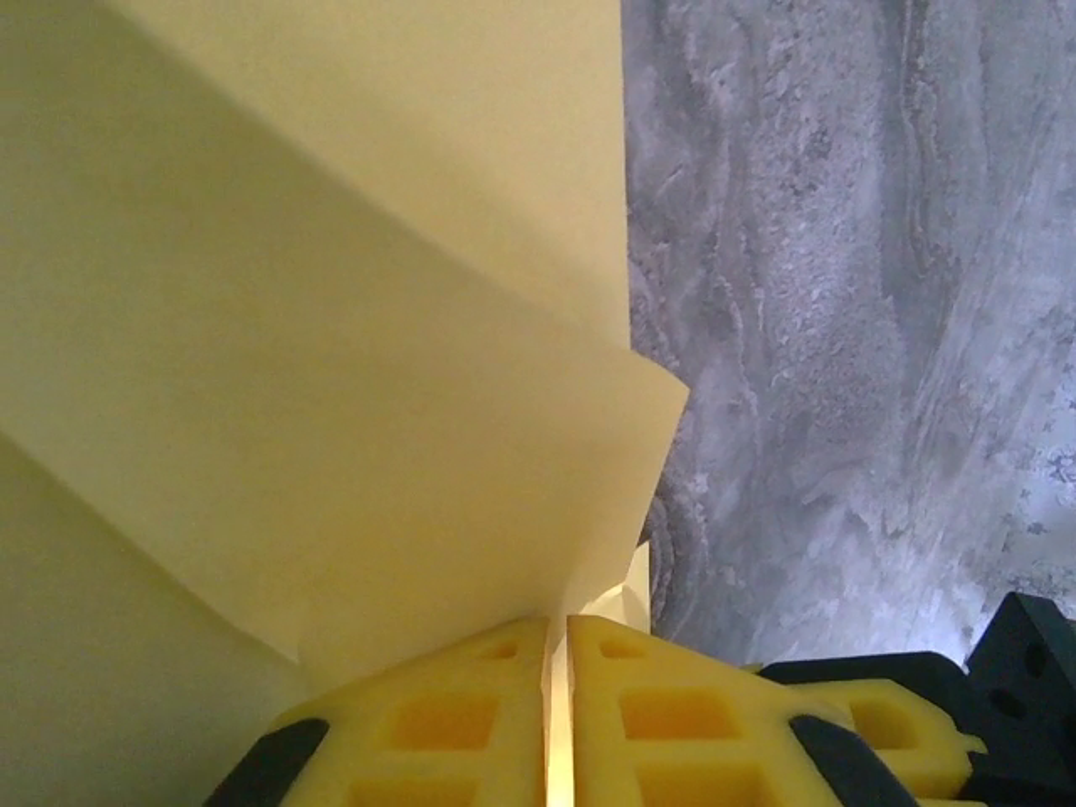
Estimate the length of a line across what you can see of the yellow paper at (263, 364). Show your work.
Physical span ≈ 3.5 cm
Edge pixels: (144, 548), (371, 201)
Span in pixels = √((371 - 144)² + (548 - 201)²) = 415 px
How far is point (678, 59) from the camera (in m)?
0.09
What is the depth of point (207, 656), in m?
0.06
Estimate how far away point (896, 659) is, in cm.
13.0
